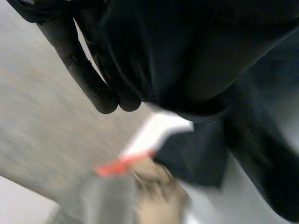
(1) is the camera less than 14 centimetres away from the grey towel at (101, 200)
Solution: No
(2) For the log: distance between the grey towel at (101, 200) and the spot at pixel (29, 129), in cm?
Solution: I'd say 41.9 centimetres.
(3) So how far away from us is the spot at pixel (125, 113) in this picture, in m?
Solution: Its depth is about 0.683 metres.
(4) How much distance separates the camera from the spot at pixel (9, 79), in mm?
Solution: Maybe 549 millimetres.
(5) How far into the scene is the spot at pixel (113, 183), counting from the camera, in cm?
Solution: The depth is 34.9 centimetres.
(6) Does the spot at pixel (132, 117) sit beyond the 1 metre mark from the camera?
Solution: No
